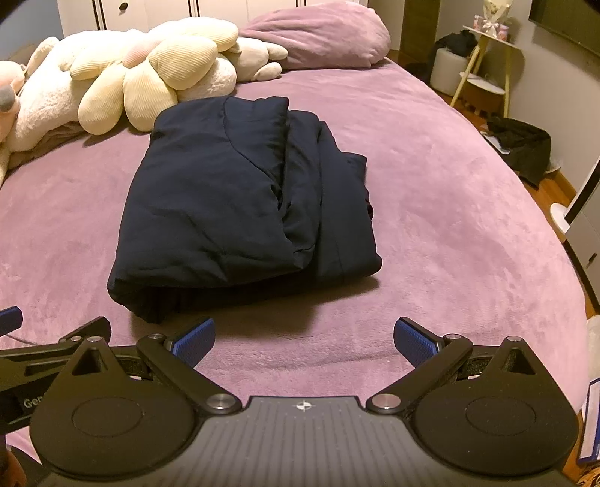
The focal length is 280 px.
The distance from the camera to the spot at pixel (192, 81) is 54 cm.
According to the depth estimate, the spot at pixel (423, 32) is 228 cm from the camera.
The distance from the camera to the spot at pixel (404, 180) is 40 cm.
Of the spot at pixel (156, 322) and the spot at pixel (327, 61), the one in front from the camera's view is the spot at pixel (156, 322).
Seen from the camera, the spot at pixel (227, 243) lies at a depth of 21 cm.
